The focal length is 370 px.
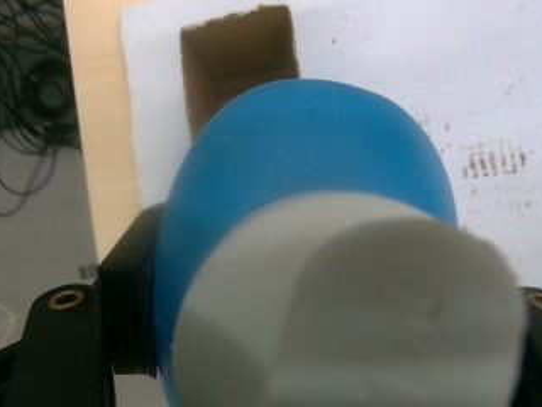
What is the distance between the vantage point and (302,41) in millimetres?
468

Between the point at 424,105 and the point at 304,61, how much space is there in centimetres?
15.8

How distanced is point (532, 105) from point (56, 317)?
542 millimetres

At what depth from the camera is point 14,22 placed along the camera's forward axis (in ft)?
3.525

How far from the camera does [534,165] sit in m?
0.461

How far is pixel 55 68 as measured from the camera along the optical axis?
107.3cm

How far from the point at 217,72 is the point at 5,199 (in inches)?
41.41

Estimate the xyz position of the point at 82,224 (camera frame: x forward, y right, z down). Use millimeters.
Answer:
(1103, -592, 66)

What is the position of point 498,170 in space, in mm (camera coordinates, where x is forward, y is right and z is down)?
(463, 275, -40)

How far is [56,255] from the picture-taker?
1114 mm

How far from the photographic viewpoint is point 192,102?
322mm

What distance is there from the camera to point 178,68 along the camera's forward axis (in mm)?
475

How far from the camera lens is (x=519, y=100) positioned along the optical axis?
0.458m

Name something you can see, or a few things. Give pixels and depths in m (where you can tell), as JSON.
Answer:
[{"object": "open box", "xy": [239, 68], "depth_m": 0.435}, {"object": "bottle", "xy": [309, 170]}]

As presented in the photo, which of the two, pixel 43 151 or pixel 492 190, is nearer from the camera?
pixel 492 190

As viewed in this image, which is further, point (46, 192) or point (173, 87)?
point (46, 192)

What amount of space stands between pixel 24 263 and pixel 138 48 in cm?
98.1
